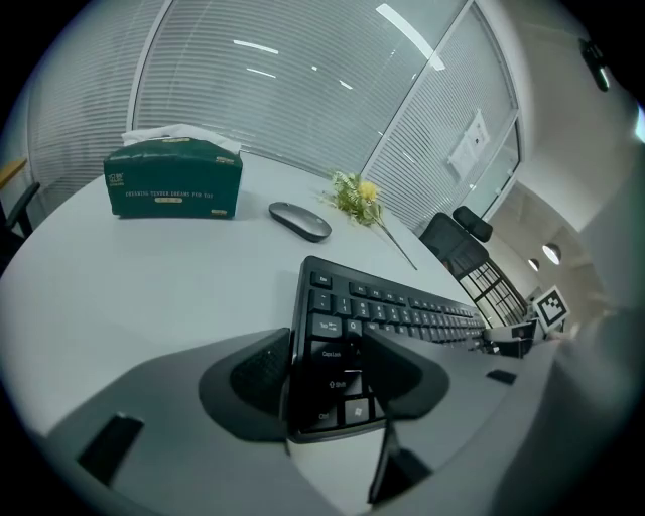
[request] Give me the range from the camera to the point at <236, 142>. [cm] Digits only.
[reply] 15.6
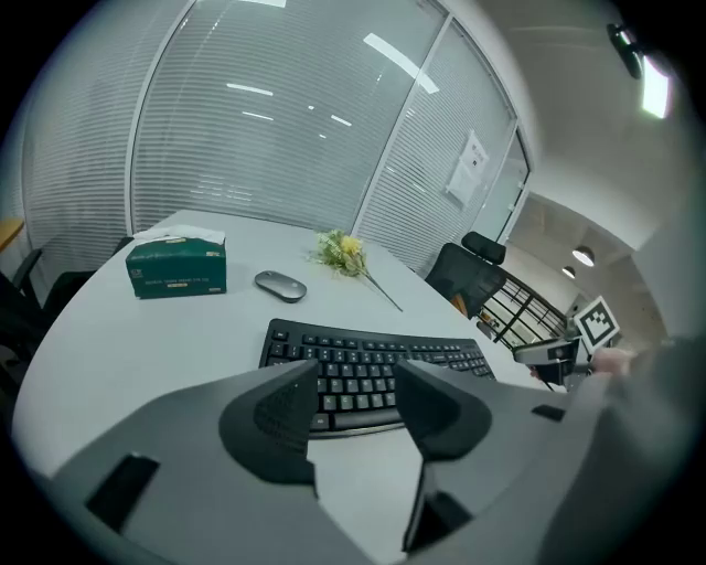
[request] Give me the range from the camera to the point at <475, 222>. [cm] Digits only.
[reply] 126.6
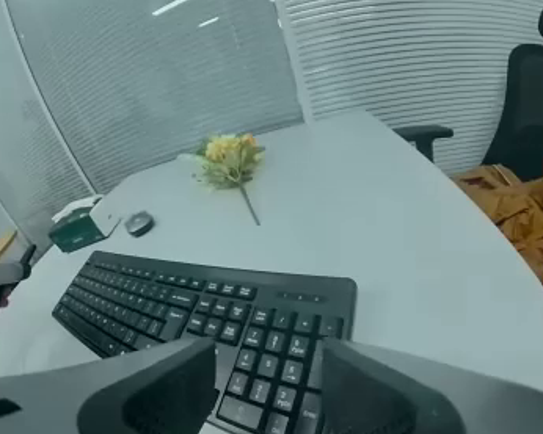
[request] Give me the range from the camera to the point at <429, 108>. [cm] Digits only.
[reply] 70.7
